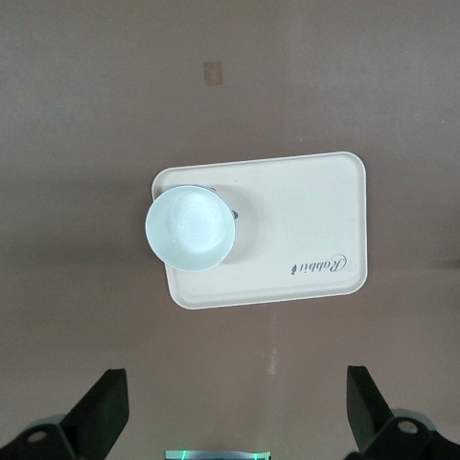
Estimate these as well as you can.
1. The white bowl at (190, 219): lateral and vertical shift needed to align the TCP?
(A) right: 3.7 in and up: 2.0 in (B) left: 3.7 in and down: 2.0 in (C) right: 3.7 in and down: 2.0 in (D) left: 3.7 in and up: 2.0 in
(D)
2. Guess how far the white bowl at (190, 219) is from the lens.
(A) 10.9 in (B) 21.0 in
(B)
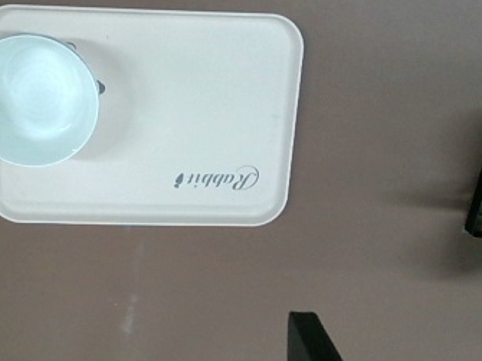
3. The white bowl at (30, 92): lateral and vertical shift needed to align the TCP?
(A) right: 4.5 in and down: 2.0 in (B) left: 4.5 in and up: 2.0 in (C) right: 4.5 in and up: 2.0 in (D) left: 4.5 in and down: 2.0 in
(B)
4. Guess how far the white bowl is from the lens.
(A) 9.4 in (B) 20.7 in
(B)
